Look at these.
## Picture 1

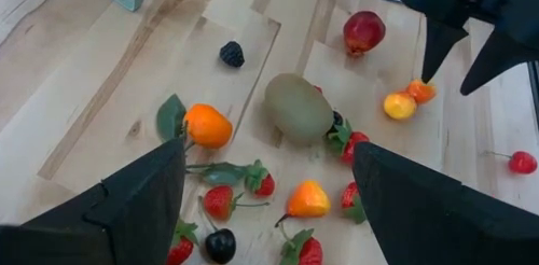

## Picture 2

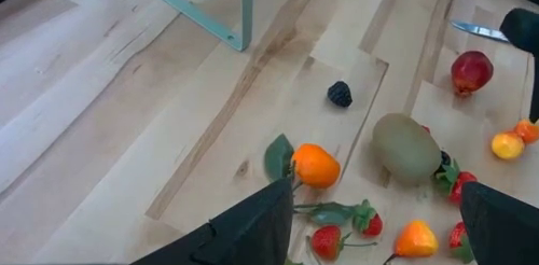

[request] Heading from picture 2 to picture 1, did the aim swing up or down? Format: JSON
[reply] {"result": "down"}
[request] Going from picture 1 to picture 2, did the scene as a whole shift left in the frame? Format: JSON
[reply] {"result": "no"}
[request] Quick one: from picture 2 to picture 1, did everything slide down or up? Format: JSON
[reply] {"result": "up"}
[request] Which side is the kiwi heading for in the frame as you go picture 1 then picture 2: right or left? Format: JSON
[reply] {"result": "right"}
